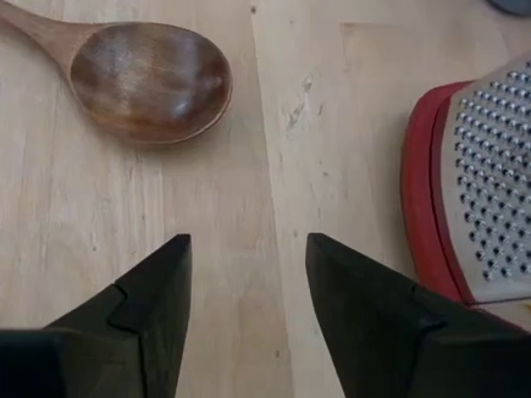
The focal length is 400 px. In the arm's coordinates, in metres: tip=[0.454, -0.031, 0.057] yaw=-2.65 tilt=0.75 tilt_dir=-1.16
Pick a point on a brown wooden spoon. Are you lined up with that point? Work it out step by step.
Brown wooden spoon: at (140, 79)
Spot straight below the gripper: (226, 279)
Offset right in the picture ≈ -0.037 m
Offset up in the picture ≈ 0.077 m
Picture right, in the arm's axes = (cos(yaw), sin(yaw)) = (cos(-2.65), sin(-2.65)) = (-0.882, -0.472)
Picture up, in the arm's axes = (-sin(yaw), cos(yaw)) = (0.472, -0.882)
Move = offset right × picture right + offset up × picture up = -0.037 × (-0.882, -0.472) + 0.077 × (0.472, -0.882) = (0.069, -0.050) m
Target = tip + move = (0.454, -0.031) + (0.069, -0.050) = (0.523, -0.081) m
Length of the move = √(0.069² + (-0.050)²) = 0.085 m
Lined up (within 0.02 m)? 0.085 ≥ 0.02, so no
